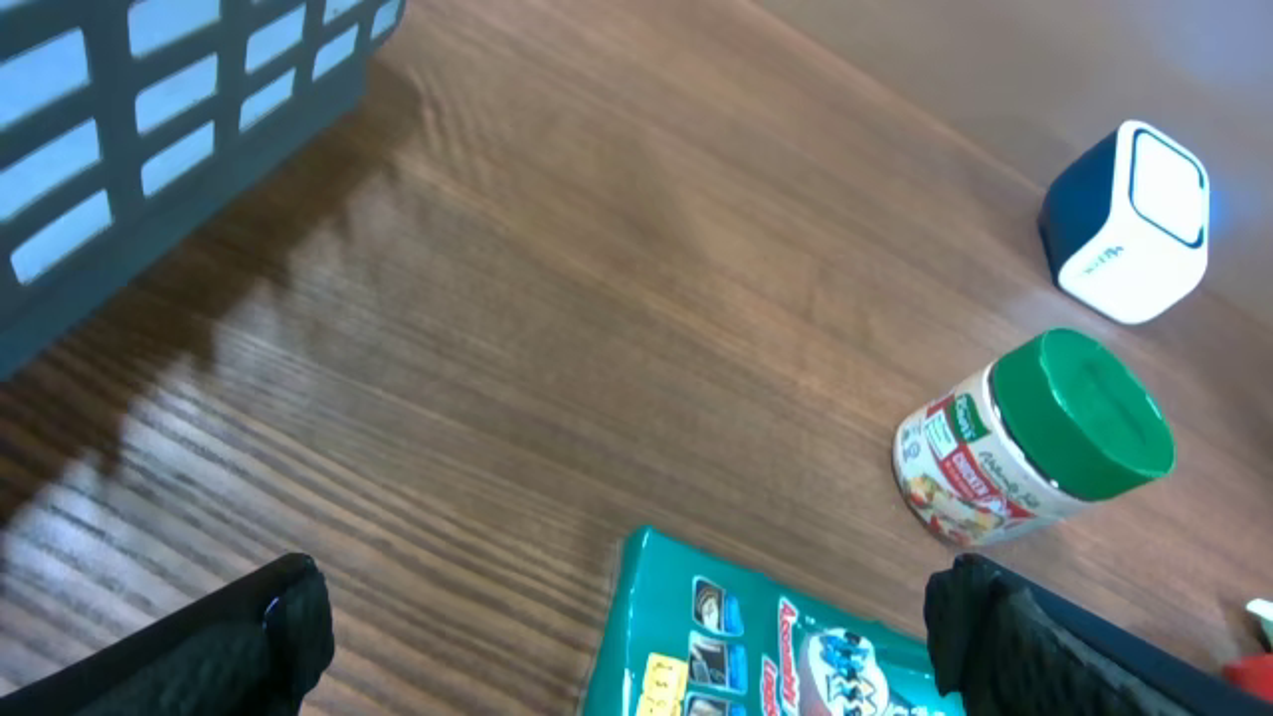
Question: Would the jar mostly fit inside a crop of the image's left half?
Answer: No.

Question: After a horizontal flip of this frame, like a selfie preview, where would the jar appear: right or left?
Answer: Left.

